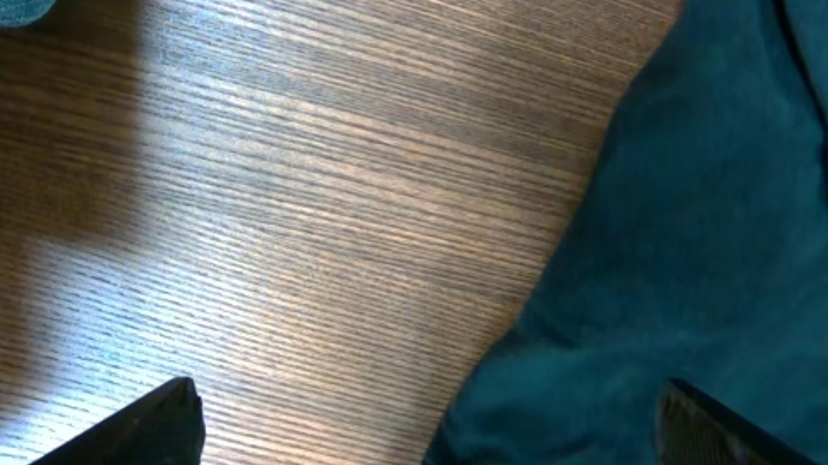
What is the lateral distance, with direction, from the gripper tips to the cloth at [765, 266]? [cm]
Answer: Looks like 10.0 centimeters right.
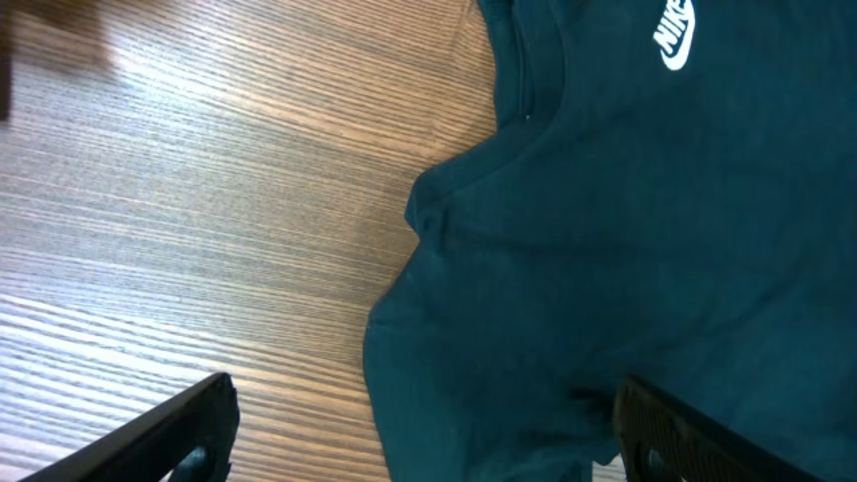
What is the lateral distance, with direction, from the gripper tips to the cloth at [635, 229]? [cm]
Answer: Looks like 12.4 centimeters right.
